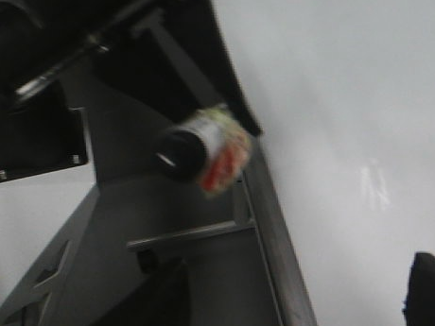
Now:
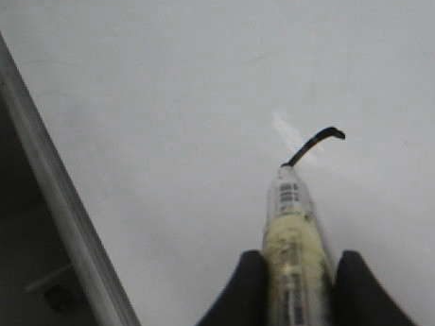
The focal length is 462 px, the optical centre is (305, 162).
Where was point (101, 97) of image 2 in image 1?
[317, 146]
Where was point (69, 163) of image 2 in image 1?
[282, 185]
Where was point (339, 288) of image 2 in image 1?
on the gripper
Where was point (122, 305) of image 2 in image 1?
[304, 299]
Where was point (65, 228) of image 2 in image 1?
[271, 231]
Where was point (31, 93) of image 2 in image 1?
[260, 124]
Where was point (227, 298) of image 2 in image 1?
on the gripper
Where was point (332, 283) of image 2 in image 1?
on the gripper
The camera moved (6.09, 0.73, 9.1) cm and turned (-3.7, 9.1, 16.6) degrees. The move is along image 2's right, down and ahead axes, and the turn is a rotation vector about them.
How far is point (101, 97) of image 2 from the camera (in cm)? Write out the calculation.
In image 1: (317, 146)
Lens distortion: small
Corrected for the turn = (317, 146) rotated by (3.7, -9.1, -16.6) degrees = (235, 124)
Shift in x = 235 − 101 = 134 px
Pixels from centre = 235 − 305 = -70 px
Depth = (focal length × move right − pixels from centre × move ahead) ÷ shift = (462 × 6.09 − (-70) × 9.1) ÷ 134 = (2813.58 − (-637)) ÷ 134 = 3450.58 ÷ 134 = 25.8 cm
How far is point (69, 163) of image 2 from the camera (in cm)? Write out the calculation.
In image 1: (282, 185)
Lens distortion: small
Corrected for the turn = (282, 185) rotated by (3.7, -9.1, -16.6) degrees = (212, 172)
Shift in x = 212 − 69 = 143 px
Pixels from centre = 212 − 305 = -93 px
Depth = (focal length × move right − pixels from centre × move ahead) ÷ shift = (462 × 6.09 − (-93) × 9.1) ÷ 143 = (2813.58 − (-846.3)) ÷ 143 = 3659.88 ÷ 143 = 25.6 cm
